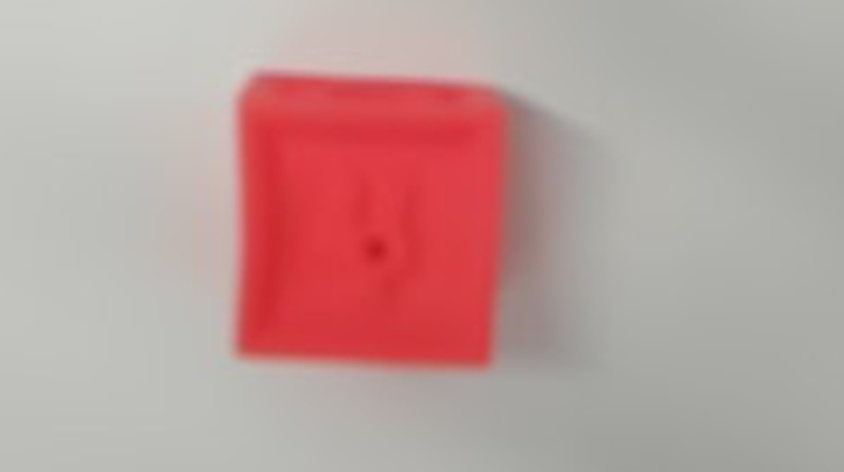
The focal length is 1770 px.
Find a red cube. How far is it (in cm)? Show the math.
Pixel: (372, 176)
Opposite edges: (247, 214), (499, 227)
Apparent span = √((499 − 247)² + (227 − 214)²) = 252 px
Real span ≈ 5.1 cm
Depth = focal length × real span ÷ apparent span = 1770 × 5.1 ÷ 252 = 35.8 cm
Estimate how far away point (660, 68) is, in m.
0.393
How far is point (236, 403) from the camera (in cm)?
41.6
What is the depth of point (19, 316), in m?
0.410
